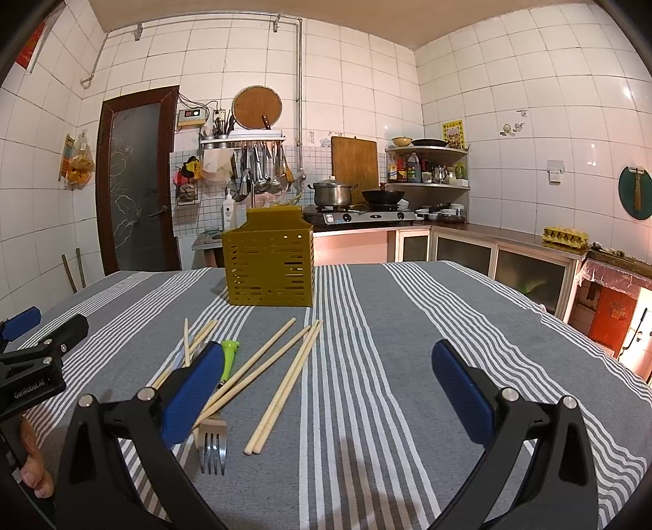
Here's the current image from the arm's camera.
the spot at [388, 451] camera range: 0.5 feet
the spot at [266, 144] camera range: 5.2 feet
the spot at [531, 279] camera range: 3.4 feet
